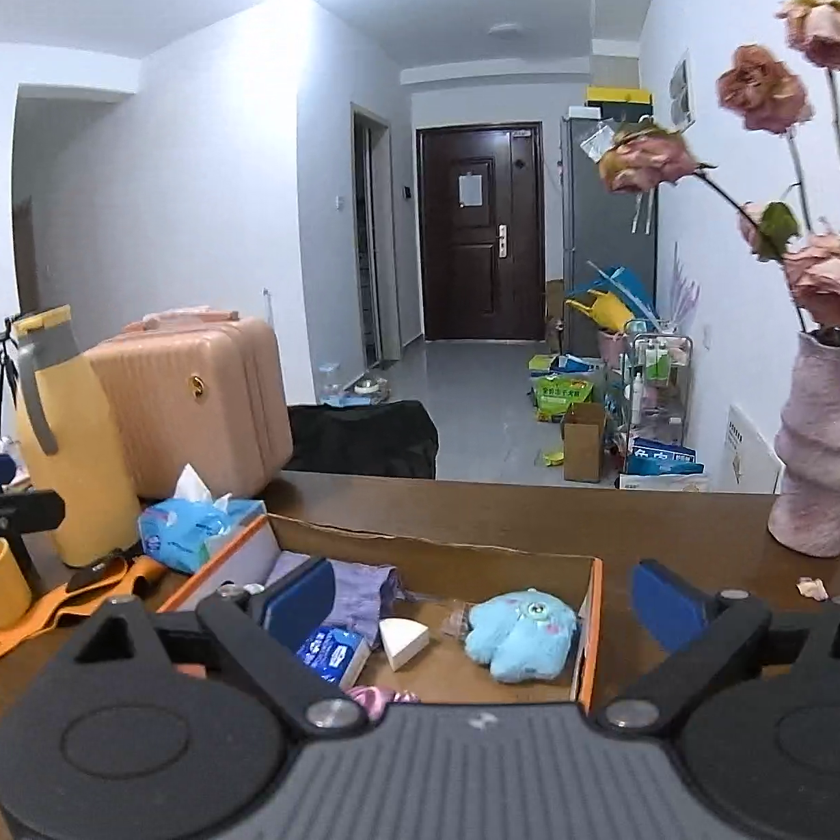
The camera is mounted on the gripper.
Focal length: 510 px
Ignore everything else; how wide is the plush toy at (519, 634)?
Answer: 0.08 meters
How far away from the viewer does the vase at (834, 418) sit?
Answer: 0.41 meters
Can you tell me which is farther away, the suitcase at (193, 381) or the plush toy at (519, 634)?
Answer: the suitcase
